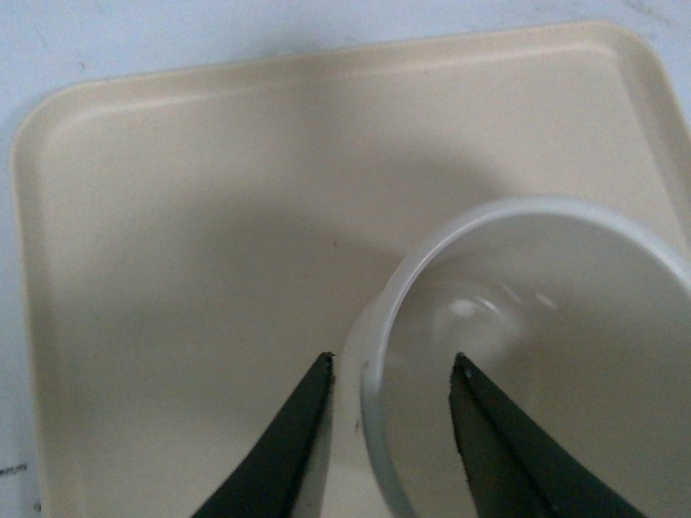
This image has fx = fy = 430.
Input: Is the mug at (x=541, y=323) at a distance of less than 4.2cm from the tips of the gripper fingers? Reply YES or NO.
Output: NO.
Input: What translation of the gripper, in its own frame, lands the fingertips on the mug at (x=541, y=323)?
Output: Right 6.7cm, down 3.3cm, forward 5.5cm.
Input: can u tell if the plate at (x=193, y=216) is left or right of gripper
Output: Left.
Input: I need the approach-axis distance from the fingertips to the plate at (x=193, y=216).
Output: About 8.8cm.
